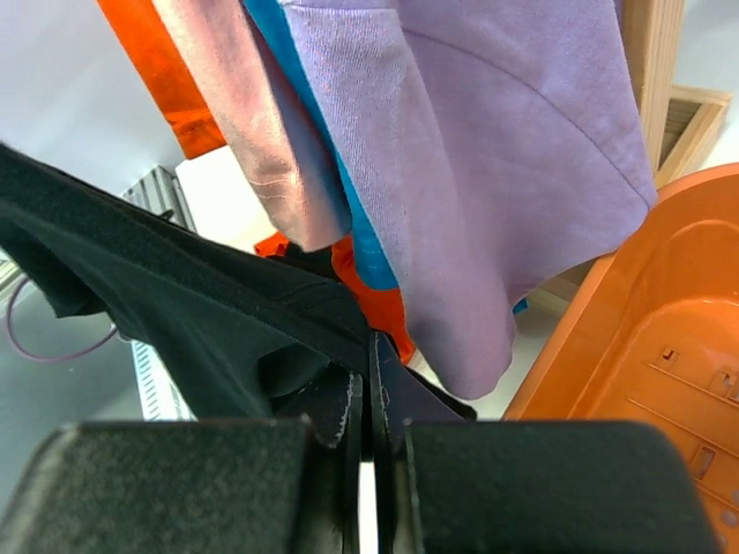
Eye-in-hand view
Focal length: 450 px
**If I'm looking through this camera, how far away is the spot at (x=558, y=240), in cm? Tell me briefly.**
The distance from the camera to the spot at (x=558, y=240) is 24.3 centimeters.

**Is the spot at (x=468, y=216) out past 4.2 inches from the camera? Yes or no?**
Yes

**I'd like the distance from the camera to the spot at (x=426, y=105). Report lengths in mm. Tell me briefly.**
From the lens, the spot at (x=426, y=105) is about 138 millimeters away.

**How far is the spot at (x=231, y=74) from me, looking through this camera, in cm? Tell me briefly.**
The spot at (x=231, y=74) lies at roughly 14.8 centimeters from the camera.

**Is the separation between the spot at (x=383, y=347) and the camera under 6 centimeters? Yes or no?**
No

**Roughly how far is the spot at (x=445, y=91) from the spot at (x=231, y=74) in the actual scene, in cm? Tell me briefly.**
Measured in 3D, the distance from the spot at (x=445, y=91) to the spot at (x=231, y=74) is 7.6 centimeters.

